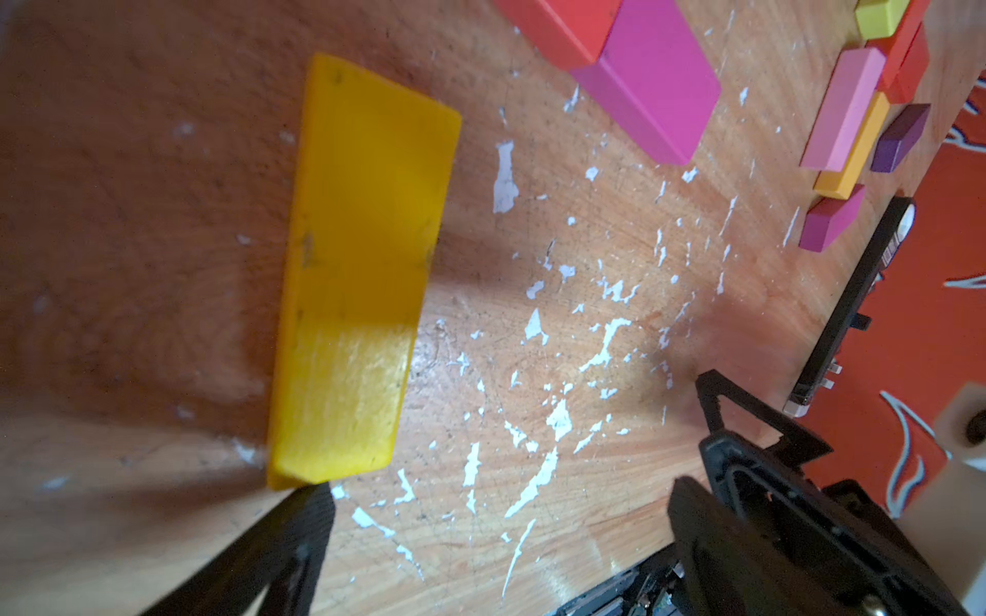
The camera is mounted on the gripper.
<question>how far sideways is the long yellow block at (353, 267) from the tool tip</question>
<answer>Approximately 3.1 cm left.</answer>
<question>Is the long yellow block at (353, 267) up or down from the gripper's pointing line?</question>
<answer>Move up.</answer>
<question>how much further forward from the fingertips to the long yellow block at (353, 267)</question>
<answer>Roughly 0.7 cm.</answer>
